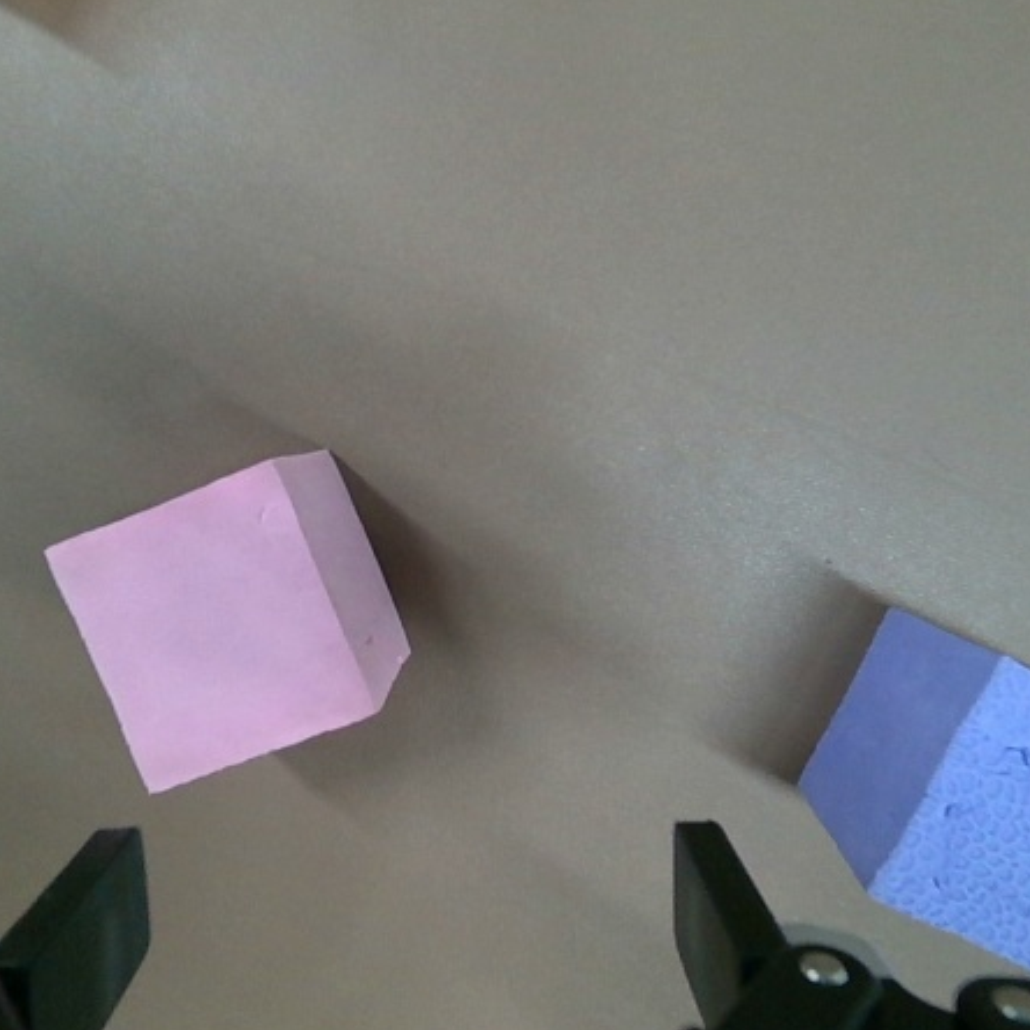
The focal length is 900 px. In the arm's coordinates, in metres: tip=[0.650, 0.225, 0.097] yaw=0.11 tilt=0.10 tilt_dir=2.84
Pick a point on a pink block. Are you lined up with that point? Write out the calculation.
Pink block: pixel (230, 608)
Going straight down, the gripper lands at: (461, 686)
Error right in the image ~ -0.046 m
Error up in the image ~ 0.035 m
Image right, in the arm's axes = (cos(yaw), sin(yaw)) = (cos(0.11), sin(0.11)) = (0.994, 0.110)
Image up, in the arm's axes = (-sin(yaw), cos(yaw)) = (-0.110, 0.994)
Move = error right * image right + error up * image up = -0.046 * (0.994, 0.110) + 0.035 * (-0.110, 0.994) = (-0.050, 0.030) m
New position = tip + move = (0.650, 0.225) + (-0.050, 0.030) = (0.600, 0.255) m
Distance to move = sqrt((-0.050)**2 + 0.030**2) = 0.058 m
Lined up (within 0.02 m)? 0.058 >= 0.02, so no
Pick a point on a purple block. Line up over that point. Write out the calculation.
Purple block: pixel (994, 801)
Going straight down, the gripper lands at: (461, 686)
Error right in the image ~ 0.122 m
Error up in the image ~ -0.007 m
Image right, in the arm's axes = (cos(yaw), sin(yaw)) = (cos(0.11), sin(0.11)) = (0.994, 0.110)
Image up, in the arm's axes = (-sin(yaw), cos(yaw)) = (-0.110, 0.994)
Move = error right * image right + error up * image up = 0.122 * (0.994, 0.110) + (-0.007) * (-0.110, 0.994) = (0.122, 0.006) m
New position = tip + move = (0.650, 0.225) + (0.122, 0.006) = (0.772, 0.231) m
Distance to move = sqrt(0.122**2 + 0.006**2) = 0.122 m
Already lined up (within 0.02 m)? 0.122 >= 0.02, so no
